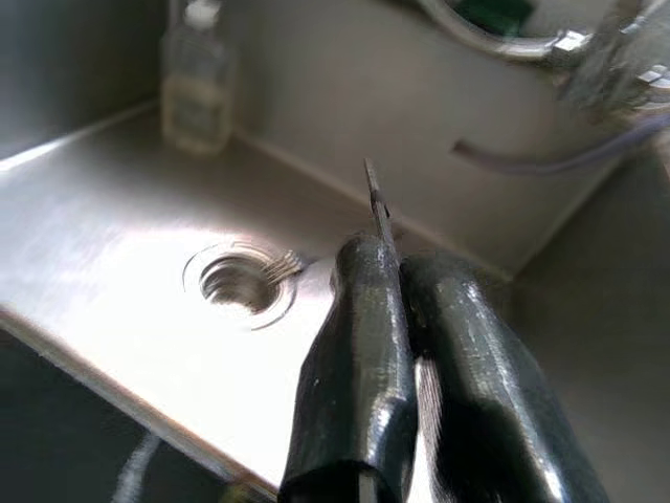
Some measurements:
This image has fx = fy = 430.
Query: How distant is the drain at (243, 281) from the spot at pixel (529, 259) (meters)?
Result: 0.316 meters
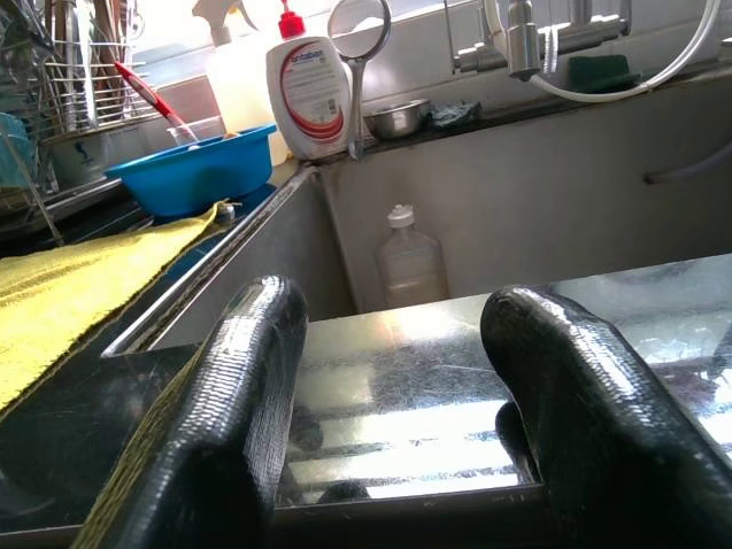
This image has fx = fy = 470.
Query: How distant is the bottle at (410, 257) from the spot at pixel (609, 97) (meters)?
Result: 0.270 meters
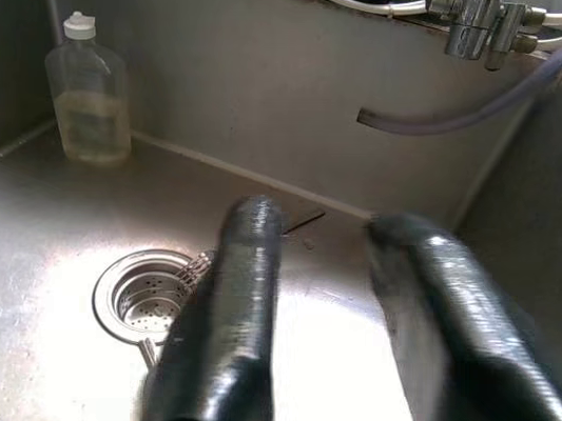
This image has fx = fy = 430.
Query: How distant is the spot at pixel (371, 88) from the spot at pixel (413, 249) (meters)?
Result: 0.371 meters
